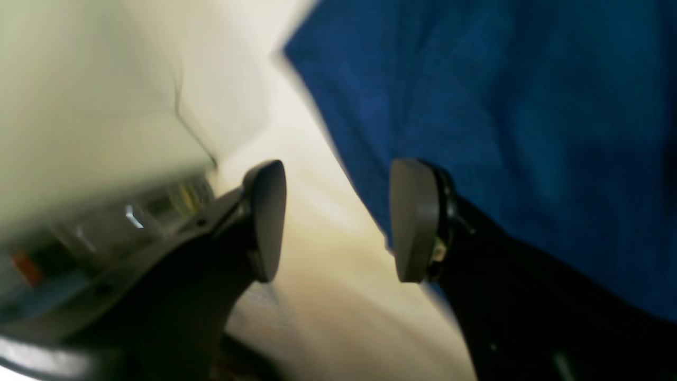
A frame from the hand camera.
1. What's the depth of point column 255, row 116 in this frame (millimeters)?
312
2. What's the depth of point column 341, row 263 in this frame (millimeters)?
329
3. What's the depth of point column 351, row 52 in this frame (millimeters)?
198
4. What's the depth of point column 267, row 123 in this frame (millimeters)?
303
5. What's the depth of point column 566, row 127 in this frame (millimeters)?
134
